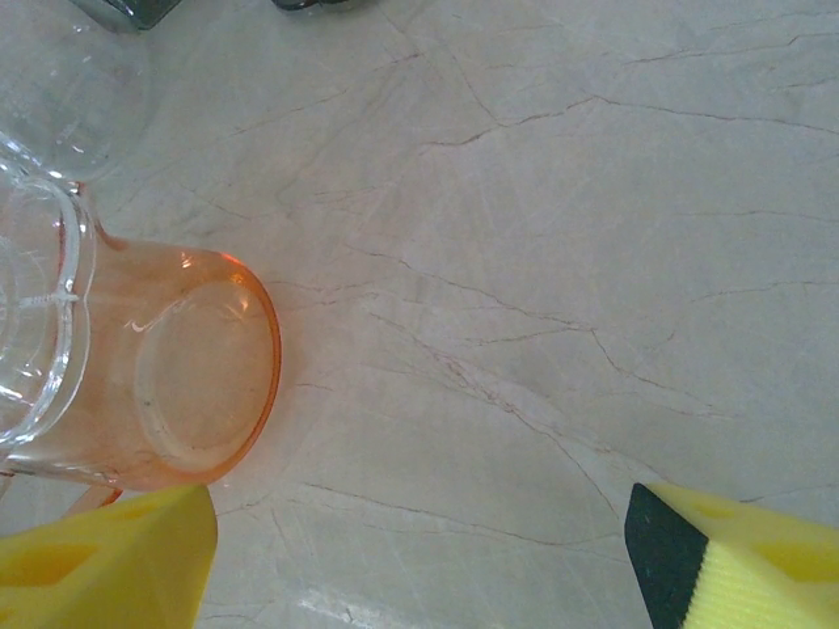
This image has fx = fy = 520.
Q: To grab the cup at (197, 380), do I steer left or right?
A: Left
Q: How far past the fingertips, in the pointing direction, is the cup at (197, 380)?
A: 12.9 centimeters
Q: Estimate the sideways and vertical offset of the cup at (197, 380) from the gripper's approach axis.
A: 10.1 centimeters left, then 5.7 centimeters down
